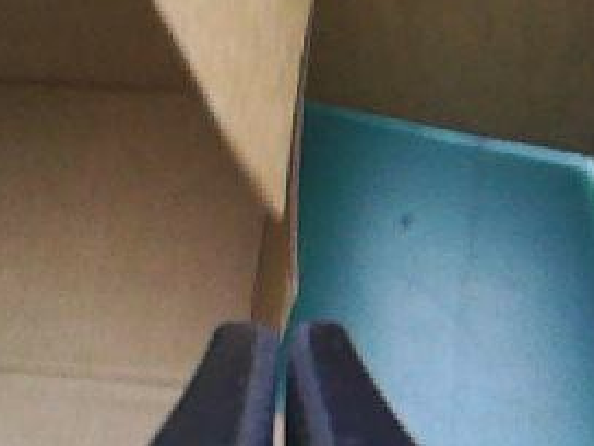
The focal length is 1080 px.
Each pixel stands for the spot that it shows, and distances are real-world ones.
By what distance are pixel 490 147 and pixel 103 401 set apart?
0.146 metres

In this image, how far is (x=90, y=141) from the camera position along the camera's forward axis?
36.1cm

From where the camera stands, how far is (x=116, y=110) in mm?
364

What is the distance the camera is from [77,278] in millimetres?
346

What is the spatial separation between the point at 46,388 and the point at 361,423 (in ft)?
0.832

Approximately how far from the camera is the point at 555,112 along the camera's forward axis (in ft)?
1.078

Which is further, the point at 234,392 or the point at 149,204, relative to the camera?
the point at 149,204

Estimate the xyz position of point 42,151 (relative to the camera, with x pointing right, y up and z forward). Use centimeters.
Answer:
(-8.6, 2.4, 36.1)

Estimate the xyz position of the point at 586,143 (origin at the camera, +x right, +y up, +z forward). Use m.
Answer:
(0.090, 0.025, 0.340)

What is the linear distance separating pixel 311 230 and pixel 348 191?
1.8 centimetres

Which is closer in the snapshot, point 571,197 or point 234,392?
point 234,392

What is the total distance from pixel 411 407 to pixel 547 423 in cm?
3.9

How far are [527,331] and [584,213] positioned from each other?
43 millimetres

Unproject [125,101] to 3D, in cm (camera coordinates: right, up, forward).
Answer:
(-5.9, 4.1, 36.5)

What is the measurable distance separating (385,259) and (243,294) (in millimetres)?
46

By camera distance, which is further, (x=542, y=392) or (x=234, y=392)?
(x=542, y=392)

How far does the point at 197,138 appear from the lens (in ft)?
1.177

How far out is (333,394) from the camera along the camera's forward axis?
0.335 ft

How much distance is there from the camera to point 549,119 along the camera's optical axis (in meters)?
0.331

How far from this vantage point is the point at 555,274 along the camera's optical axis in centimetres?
33.7

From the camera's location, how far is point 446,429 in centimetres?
32.5
